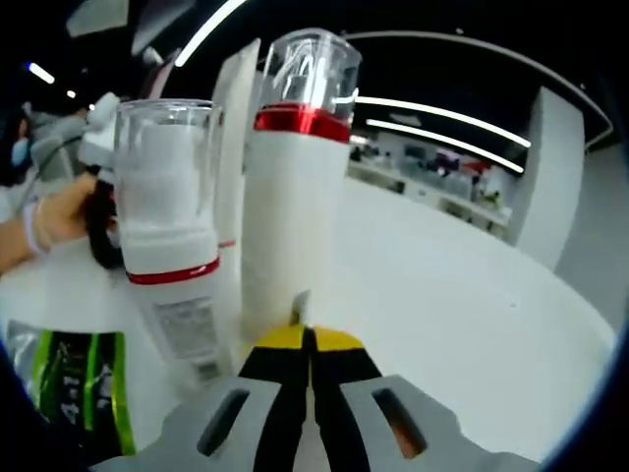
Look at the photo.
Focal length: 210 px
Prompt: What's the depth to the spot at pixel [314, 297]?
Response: 0.106m

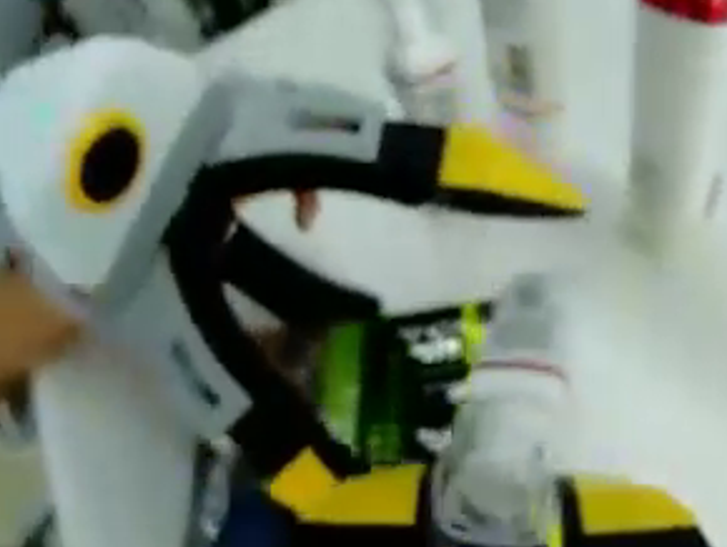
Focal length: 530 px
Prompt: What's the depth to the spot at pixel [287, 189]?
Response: 0.183m

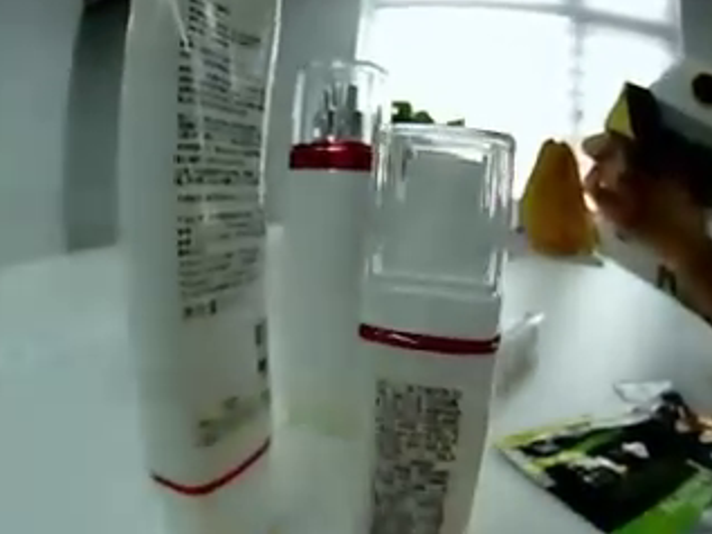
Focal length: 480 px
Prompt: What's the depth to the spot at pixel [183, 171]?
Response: 0.100m

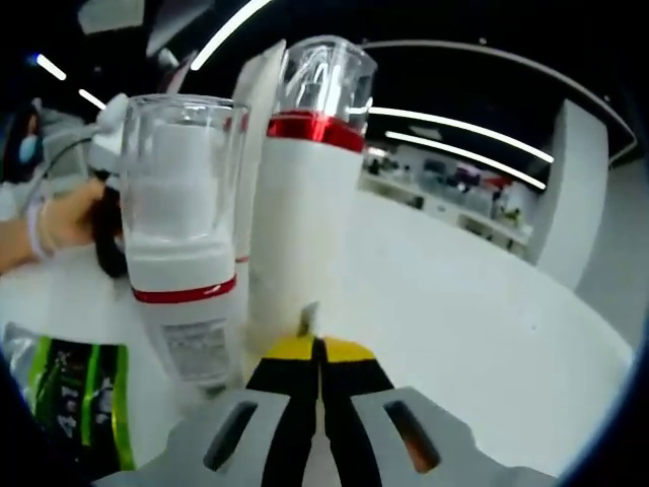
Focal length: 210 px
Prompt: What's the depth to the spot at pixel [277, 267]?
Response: 0.092m

